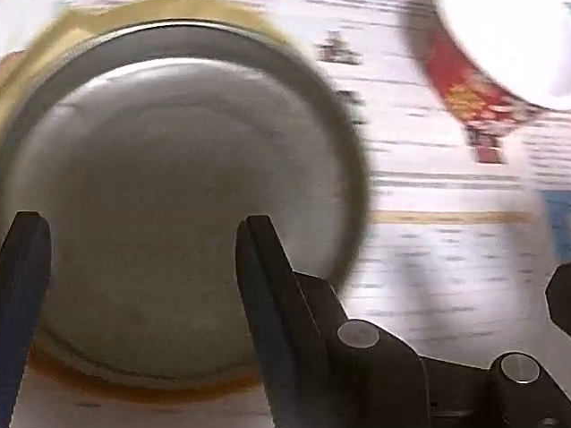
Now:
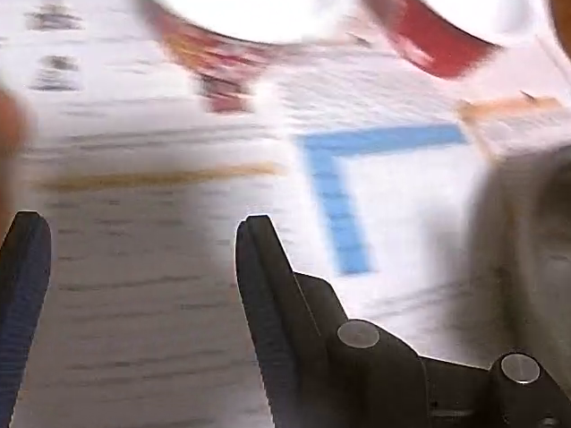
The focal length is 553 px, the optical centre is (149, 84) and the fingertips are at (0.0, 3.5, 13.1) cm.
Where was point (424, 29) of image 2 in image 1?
out of view
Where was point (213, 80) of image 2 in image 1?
[477, 131]
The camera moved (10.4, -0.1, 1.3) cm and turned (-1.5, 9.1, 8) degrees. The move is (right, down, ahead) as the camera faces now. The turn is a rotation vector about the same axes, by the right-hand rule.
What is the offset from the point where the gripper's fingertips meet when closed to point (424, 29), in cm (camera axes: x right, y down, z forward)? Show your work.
Same point in image 1: out of view, so can't triangulate
Estimated depth ≈ 28.1 cm
Right of the camera ≈ 15.4 cm
Down from the camera ≈ -3.1 cm
From the fingertips = (right, down, depth) - fingertips = (15.4, -3.1, 28.1) - (0.0, 3.5, 13.1) = (15.4, -6.6, 15.0) cm
Would the fingertips close on that exact spot? no
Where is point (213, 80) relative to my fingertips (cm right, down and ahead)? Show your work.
Same point in image 1: (477, 131)
Lens distortion: too large to triangulate
Estimated depth ≈ 27.6 cm
Right of the camera = (x - centre x) * depth / focal length = (213 - 149) * 27.6 / 553 = 3.2 cm
Down from the camera = (y - centre y) * depth / focal length = (80 - 84) * 27.6 / 553 = -0.2 cm
From the fingertips = (right, down, depth) - fingertips = (3.2, -0.2, 27.6) - (0.0, 3.5, 13.1) = (3.2, -3.7, 14.5) cm
Would the fingertips close on that exact spot? no
